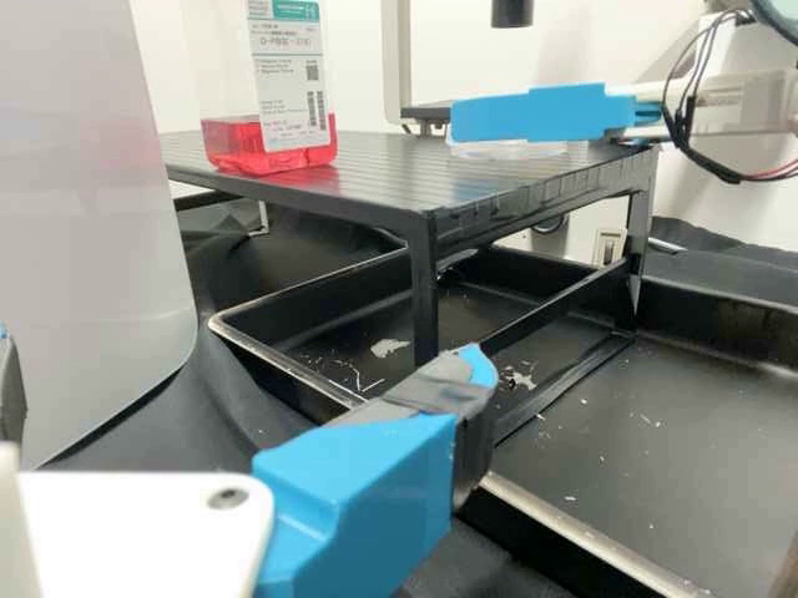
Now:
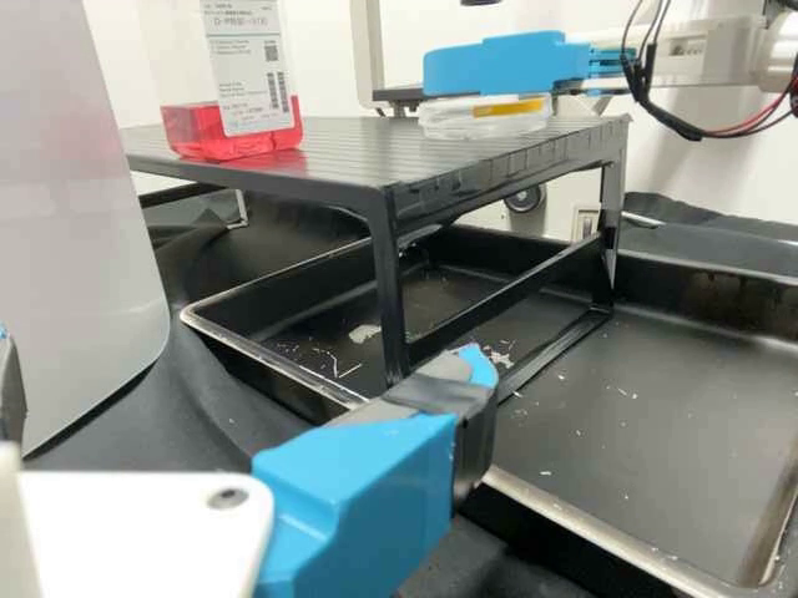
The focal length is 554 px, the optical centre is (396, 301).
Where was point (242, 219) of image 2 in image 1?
[263, 227]
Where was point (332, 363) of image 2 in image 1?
[355, 376]
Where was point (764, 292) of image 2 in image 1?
[785, 323]
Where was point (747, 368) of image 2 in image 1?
[770, 400]
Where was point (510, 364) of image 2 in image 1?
[532, 385]
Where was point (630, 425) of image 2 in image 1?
[654, 453]
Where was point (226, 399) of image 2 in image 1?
[254, 408]
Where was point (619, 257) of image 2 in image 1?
[643, 283]
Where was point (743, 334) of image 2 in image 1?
[765, 364]
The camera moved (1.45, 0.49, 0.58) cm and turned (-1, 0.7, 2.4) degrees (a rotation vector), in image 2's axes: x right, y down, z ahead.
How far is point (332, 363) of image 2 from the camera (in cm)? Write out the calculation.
Same point in image 1: (355, 376)
Lens distortion: small
With the camera's turn undone = (355, 376) rotated by (1, -0.7, -2.4) degrees = (351, 368)
Parallax in x = 351 - 332 = 19 px
Pixels from centre = 351 - 396 = -45 px
Depth = (focal length × move right - pixels from centre × move ahead) / parallax = (554 × 1.45 - (-45) × 0.58) / 19 = (803.3 - (-26.1)) / 19 = 829.4 / 19 = 43.7 cm
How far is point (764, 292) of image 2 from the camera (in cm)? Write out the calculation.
Same point in image 1: (785, 323)
Lens distortion: too large to triangulate
Depth by eye ≈ 41.1 cm
